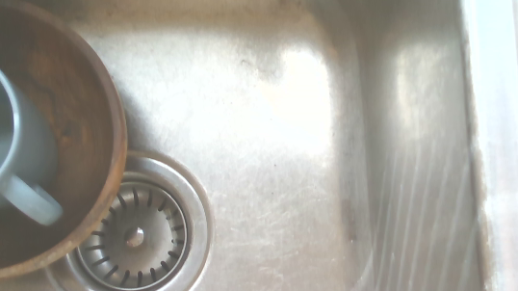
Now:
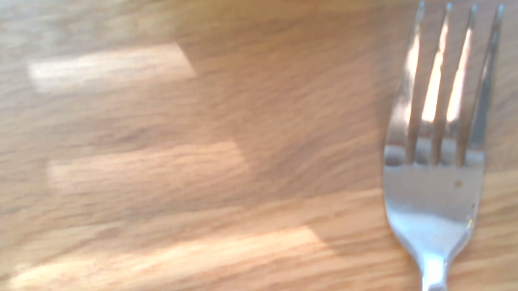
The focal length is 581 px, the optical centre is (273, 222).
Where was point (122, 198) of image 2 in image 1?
out of view
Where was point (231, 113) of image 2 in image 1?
out of view
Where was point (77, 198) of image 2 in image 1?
out of view
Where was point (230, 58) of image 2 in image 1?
out of view
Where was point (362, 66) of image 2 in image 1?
out of view
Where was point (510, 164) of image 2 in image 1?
out of view
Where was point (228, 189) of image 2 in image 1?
out of view
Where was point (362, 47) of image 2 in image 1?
out of view
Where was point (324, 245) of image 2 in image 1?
out of view
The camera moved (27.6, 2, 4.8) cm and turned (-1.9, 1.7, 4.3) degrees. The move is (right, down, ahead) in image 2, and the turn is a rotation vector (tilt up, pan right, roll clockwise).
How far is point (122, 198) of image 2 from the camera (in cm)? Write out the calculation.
Match in image 1: out of view, so can't triangulate
Estimated depth ≈ 16.1 cm
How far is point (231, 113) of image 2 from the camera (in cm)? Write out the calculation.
Match in image 1: out of view, so can't triangulate
Estimated depth ≈ 16.2 cm
